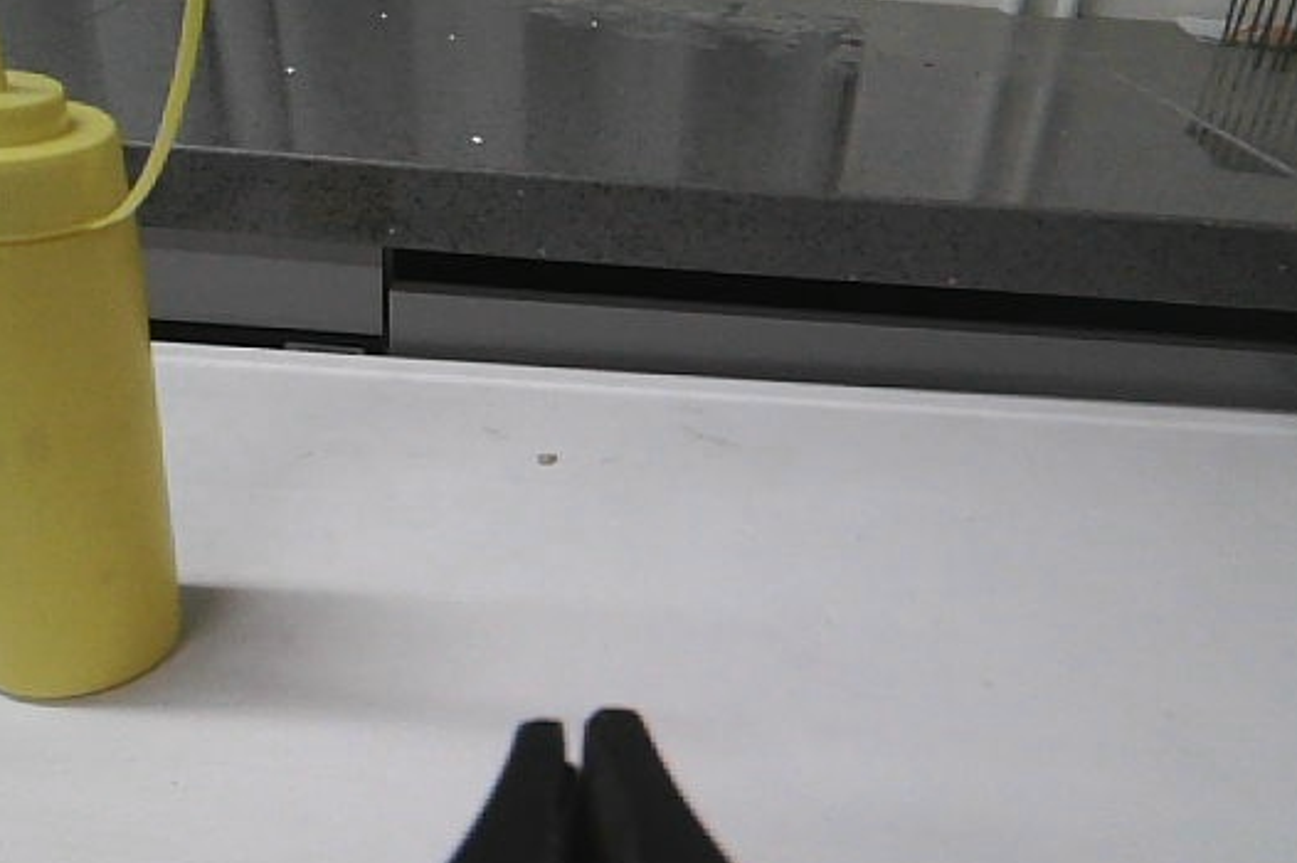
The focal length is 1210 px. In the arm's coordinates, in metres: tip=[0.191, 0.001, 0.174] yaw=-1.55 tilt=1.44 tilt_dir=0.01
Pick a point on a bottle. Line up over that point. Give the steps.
Bottle: at (1, 208)
Going straight down, the gripper lands: below the picture
Gap right in the picture ≈ -0.140 m
Gap up in the picture ≈ 0.199 m
Picture right, in the arm's axes = (cos(yaw), sin(yaw)) = (cos(-1.55), sin(-1.55)) = (0.021, -1.000)
Picture up, in the arm's axes = (-sin(yaw), cos(yaw)) = (1.000, 0.021)
Move = gap right * picture right + gap up * picture up = -0.140 * (0.021, -1.000) + 0.199 * (1.000, 0.021) = (0.196, 0.144) m
New position = tip + move = (0.191, 0.001) + (0.196, 0.144) = (0.387, 0.145) m
Distance to move = sqrt(0.196^2 + 0.144^2) = 0.243 m
Lined up before moving (within 0.02 m)? 0.243 >= 0.02, so no
